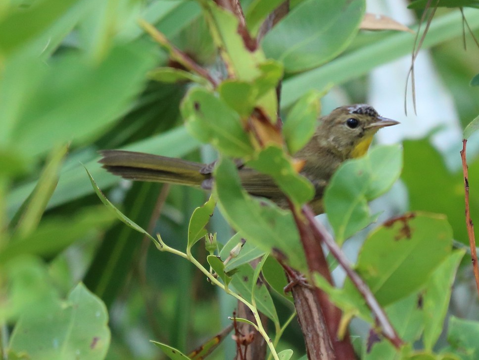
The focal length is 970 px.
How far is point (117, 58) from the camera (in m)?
0.320
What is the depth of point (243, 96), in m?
0.342
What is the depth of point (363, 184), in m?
0.353
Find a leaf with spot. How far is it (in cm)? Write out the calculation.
Pixel: (257, 217)
Edge pixels: (214, 174), (306, 266)
Apparent size = √((306 − 214)² + (266 − 174)²) = 130 px
True size ≈ 4.7 cm
Distance from the camera = focal length × true size / apparent size = 970 × 4.7 / 130 = 35.1 cm
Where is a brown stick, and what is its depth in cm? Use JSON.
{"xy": [474, 244], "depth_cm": 43.1}
